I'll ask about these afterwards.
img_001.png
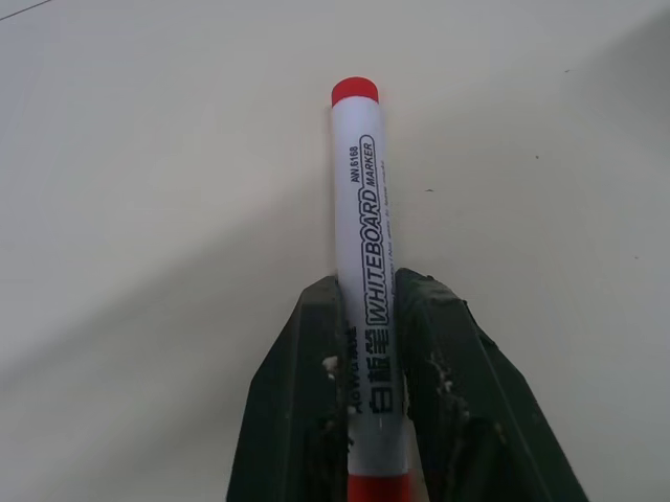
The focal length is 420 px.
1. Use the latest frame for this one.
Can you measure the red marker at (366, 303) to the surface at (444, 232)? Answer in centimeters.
3.6cm.
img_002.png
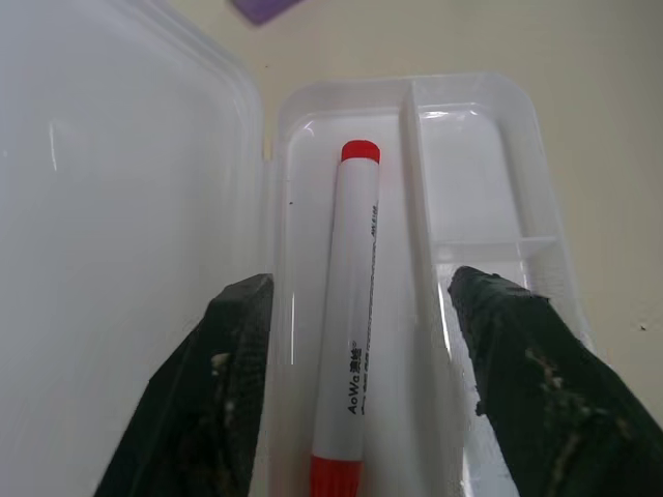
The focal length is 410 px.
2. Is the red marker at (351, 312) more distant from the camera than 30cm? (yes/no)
No.
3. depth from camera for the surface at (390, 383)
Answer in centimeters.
12.6cm.
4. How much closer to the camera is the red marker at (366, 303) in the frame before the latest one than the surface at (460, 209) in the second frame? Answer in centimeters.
5.2cm.
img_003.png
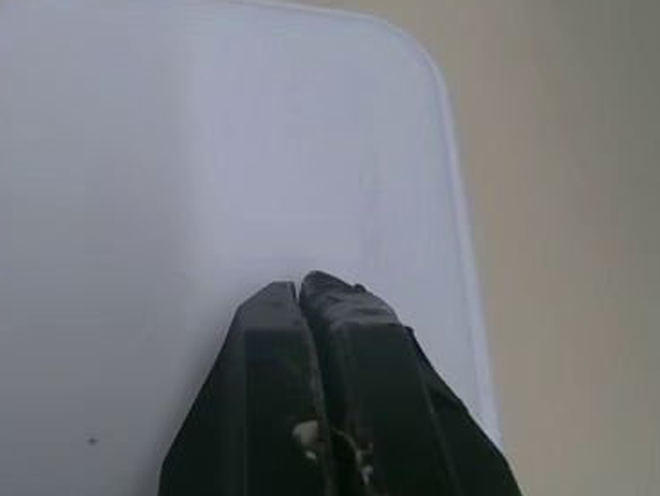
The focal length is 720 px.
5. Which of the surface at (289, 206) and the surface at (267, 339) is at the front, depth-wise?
The surface at (267, 339).
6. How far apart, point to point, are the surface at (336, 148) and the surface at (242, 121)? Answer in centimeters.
1.5cm.
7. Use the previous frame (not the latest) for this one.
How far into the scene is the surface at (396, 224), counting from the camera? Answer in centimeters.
14.3cm.
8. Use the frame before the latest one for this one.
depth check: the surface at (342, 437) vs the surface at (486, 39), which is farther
The surface at (486, 39).
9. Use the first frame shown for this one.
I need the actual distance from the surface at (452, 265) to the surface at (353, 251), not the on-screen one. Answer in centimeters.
3.0cm.
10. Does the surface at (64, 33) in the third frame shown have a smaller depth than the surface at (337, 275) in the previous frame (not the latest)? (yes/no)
Yes.
